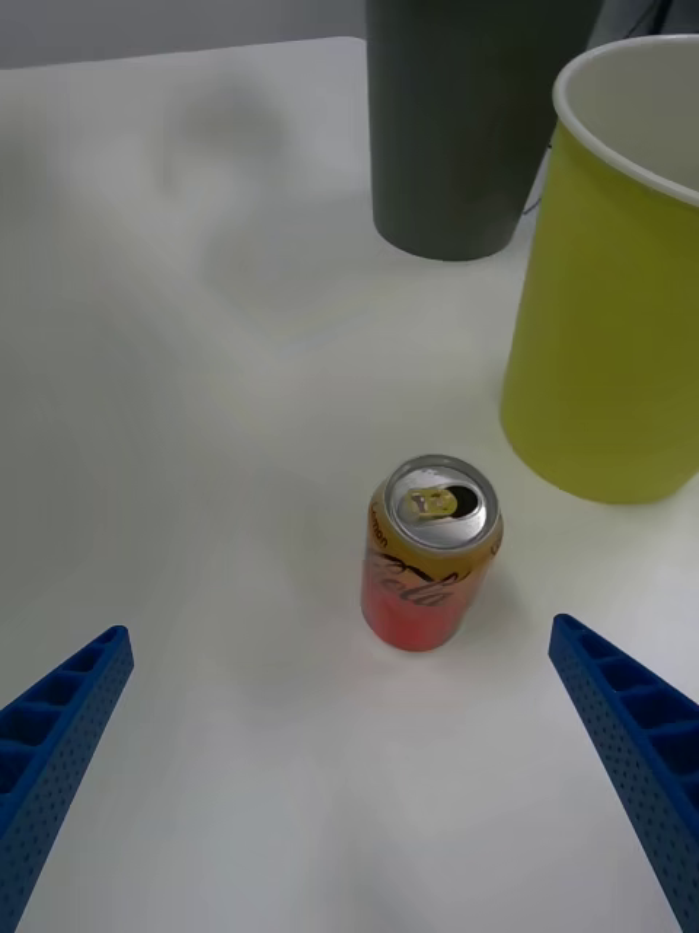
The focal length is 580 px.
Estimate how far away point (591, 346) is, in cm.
32.5
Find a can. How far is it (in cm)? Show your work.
Pixel: (428, 554)
Edge pixels: (367, 524), (482, 580)
Size in pixels = √((482 − 367)² + (580 − 524)²) = 128 px
True size ≈ 6.2 cm
Distance from the camera = focal length × true size ÷ size in pixels = 580 × 6.2 ÷ 128 = 28.1 cm
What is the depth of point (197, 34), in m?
0.954
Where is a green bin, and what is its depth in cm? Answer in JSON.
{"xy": [613, 337], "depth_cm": 30.9}
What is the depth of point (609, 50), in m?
0.315
